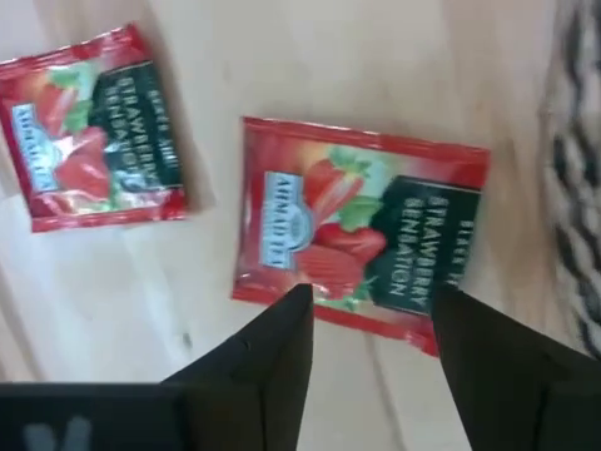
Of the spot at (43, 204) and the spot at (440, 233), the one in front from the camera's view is the spot at (440, 233).
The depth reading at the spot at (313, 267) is 13.3 centimetres.
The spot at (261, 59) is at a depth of 12.8 centimetres.
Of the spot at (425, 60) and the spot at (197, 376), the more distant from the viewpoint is the spot at (425, 60).
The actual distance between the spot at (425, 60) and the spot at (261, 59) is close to 5.0 centimetres.
